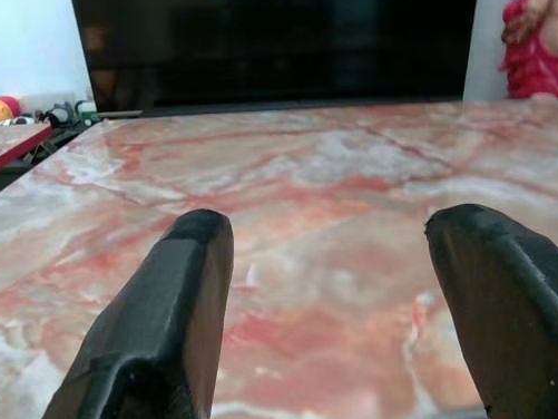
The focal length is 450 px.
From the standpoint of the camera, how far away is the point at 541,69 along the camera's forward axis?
3.908ft

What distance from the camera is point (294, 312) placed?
0.32m

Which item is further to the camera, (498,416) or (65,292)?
(65,292)

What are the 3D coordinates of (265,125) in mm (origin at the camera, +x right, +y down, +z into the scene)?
(-25, -150, 807)

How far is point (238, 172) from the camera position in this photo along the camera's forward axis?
58.7cm

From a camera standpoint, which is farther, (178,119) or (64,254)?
(178,119)

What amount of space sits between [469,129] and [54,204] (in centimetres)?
61.3

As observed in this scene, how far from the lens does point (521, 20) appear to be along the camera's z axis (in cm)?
113.7

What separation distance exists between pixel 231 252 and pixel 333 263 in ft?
0.93

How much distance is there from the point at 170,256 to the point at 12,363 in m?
0.28

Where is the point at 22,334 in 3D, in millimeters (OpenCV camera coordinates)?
(-184, 90, 312)

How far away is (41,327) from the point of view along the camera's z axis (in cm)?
31.9

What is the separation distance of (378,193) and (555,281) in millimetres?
447

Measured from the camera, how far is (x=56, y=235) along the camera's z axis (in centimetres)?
45.0

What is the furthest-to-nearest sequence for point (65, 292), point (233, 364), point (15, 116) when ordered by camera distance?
point (15, 116) > point (65, 292) > point (233, 364)

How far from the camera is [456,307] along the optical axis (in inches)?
3.61

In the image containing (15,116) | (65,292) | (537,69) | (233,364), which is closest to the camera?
(233,364)

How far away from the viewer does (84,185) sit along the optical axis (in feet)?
1.87

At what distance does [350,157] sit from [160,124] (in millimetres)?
412

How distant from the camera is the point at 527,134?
676mm

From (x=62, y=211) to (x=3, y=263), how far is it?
11.0cm

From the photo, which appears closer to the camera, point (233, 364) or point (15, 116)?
point (233, 364)

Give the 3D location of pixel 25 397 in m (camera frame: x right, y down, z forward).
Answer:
(-0.153, 0.113, 0.260)
